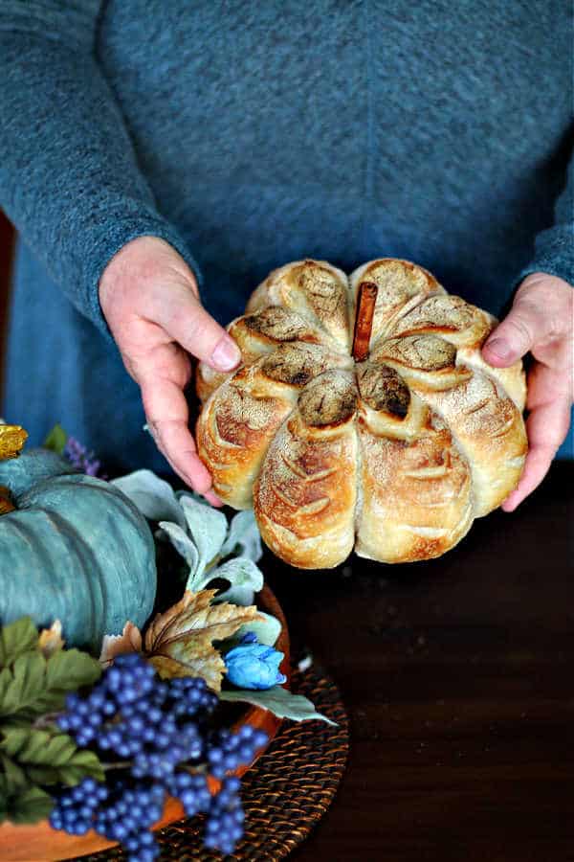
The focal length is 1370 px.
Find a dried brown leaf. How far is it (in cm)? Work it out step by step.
Position in the image: (194, 636)
Edge pixels: (154, 666), (253, 605)
Apparent span = √((253 - 154)² + (666 - 605)²) = 116 px
Real span ≈ 6.9 cm
Distance from the camera = focal length · real span / apparent span = 1370 · 6.9 / 116 = 81.5 cm
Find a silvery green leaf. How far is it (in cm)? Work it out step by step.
Position in the image: (278, 703)
Edge pixels: (220, 691), (336, 722)
Apparent span = √((336 - 220)² + (722 - 691)²) = 120 px
Real span ≈ 7.1 cm
Distance from the camera = focal length · real span / apparent span = 1370 · 7.1 / 120 = 81.1 cm
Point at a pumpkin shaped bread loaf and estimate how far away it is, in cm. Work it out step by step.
Position in the image: (363, 417)
Edge pixels: (199, 388), (526, 445)
Apparent span = √((526 - 199)² + (445 - 388)²) = 332 px
Real span ≈ 21.0 cm
Distance from the camera = focal length · real span / apparent span = 1370 · 21.0 / 332 = 86.7 cm
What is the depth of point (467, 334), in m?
0.890
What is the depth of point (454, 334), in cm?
88.9
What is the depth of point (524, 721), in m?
0.878
